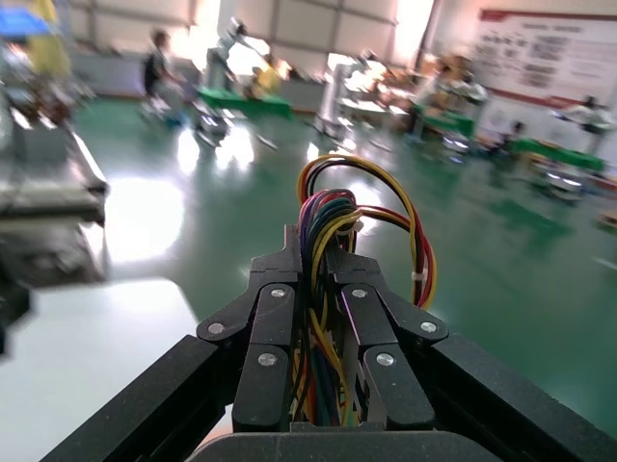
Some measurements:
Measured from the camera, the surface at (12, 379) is 75.7 centimetres away.
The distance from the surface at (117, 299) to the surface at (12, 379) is 29.8 centimetres.
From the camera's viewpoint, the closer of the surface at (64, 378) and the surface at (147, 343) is the surface at (64, 378).
